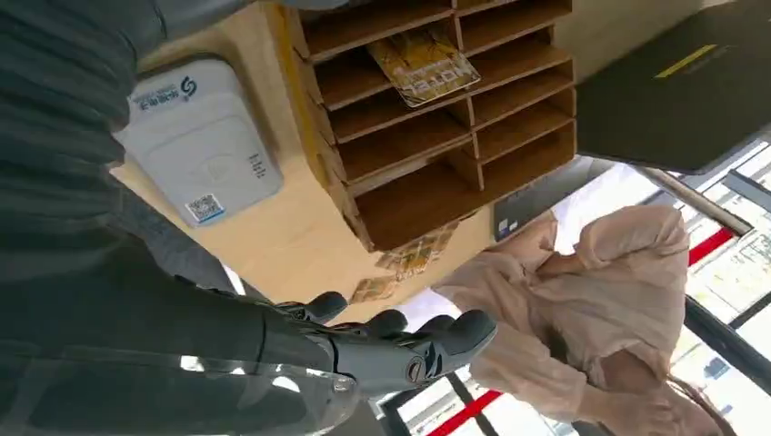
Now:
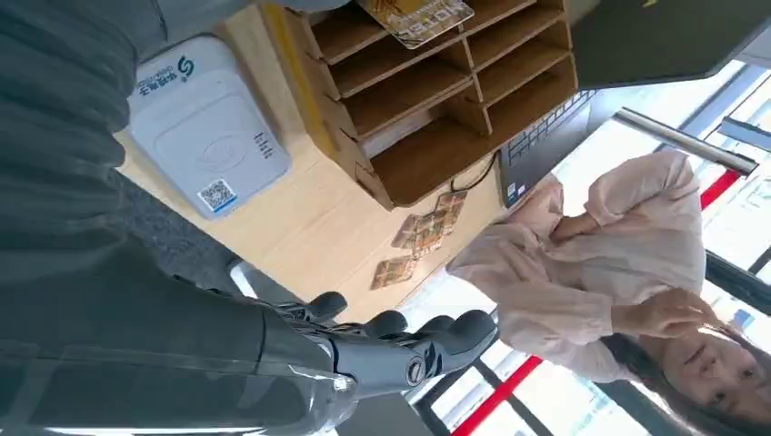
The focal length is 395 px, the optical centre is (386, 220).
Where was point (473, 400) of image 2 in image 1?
[440, 409]
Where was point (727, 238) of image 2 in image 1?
[713, 288]
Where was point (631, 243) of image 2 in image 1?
[614, 291]
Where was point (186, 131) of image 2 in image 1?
[181, 146]
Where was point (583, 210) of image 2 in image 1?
[572, 250]
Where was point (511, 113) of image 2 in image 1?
[505, 172]
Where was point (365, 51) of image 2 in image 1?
[368, 96]
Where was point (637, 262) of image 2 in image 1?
[616, 311]
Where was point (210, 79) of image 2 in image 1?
[211, 101]
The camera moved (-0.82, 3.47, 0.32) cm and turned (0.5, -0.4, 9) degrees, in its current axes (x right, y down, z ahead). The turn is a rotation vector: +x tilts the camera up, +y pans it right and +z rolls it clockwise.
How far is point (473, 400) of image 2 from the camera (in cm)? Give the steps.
Match in image 1: (440, 409)
Lens distortion: small
With the camera's turn undone = (440, 409) rotated by (-0.5, 0.4, -9) degrees = (472, 402)
Parallax in y = 402 - 400 = 2 px, too small to triangulate
Estimated depth ≈ 328.7 cm
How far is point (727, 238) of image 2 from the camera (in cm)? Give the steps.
Match in image 1: (713, 288)
Lens distortion: small
With the camera's turn undone = (713, 288) rotated by (-0.5, 0.4, -9) degrees = (725, 239)
Parallax in x = 725 - 727 = -2 px, too small to triangulate
Estimated depth ≈ 341.1 cm
